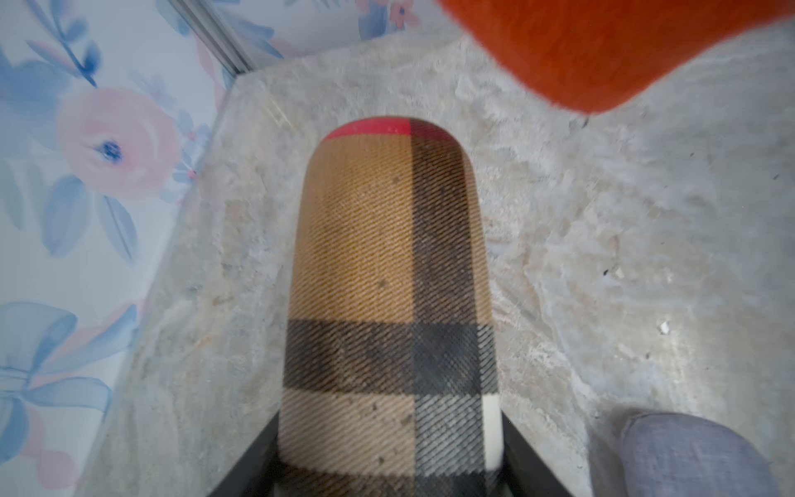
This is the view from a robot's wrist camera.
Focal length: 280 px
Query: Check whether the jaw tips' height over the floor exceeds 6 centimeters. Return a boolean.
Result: True
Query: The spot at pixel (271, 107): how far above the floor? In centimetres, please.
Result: 0.0 centimeters
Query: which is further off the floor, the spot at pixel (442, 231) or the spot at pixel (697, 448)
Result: The spot at pixel (442, 231)
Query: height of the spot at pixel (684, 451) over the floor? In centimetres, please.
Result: 3.2 centimeters
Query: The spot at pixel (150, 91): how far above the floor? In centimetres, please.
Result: 7.4 centimeters
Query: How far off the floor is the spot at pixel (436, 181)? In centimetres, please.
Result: 17.3 centimeters
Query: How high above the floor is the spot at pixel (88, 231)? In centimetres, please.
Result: 6.8 centimeters
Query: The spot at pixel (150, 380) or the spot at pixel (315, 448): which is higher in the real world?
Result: The spot at pixel (315, 448)
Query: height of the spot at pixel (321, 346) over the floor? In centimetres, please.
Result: 18.2 centimeters
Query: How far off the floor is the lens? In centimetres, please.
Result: 24.9 centimeters
